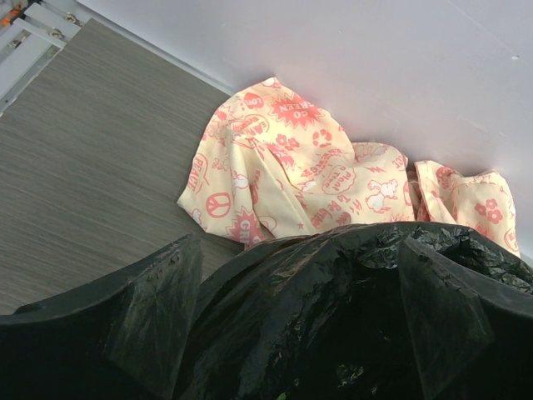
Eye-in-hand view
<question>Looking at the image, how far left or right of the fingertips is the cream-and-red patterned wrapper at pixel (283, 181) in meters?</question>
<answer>Left 0.020 m.</answer>
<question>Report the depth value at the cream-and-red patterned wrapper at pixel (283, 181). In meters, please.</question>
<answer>Around 0.384 m.</answer>
